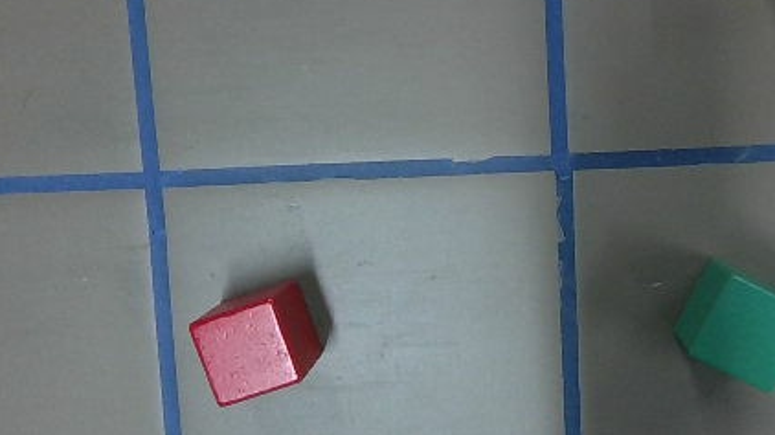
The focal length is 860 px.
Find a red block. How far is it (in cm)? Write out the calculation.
Location: (258, 342)
Edges: (202, 362), (313, 325)
Apparent span = √((313 − 202)² + (362 − 325)²) = 117 px
Actual span ≈ 6.8 cm
Depth = focal length × actual span / apparent span = 860 × 6.8 / 117 = 50.0 cm
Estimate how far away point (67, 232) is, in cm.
52.6
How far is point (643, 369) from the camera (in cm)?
52.5
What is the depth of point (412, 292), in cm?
52.4
